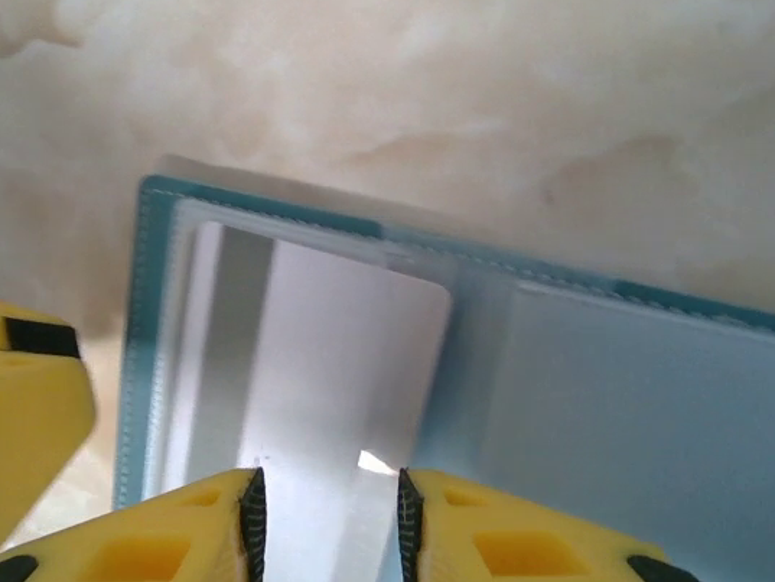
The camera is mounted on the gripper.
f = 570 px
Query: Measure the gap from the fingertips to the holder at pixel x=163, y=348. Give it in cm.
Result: Approx. 6.0 cm
